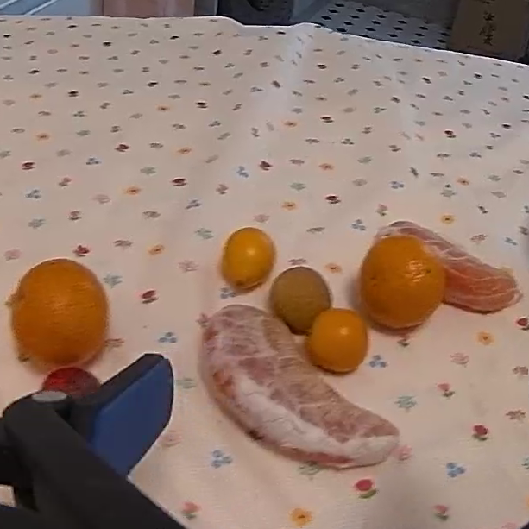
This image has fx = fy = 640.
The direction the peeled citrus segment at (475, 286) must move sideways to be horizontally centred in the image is left.
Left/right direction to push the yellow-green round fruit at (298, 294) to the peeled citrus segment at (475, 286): right.
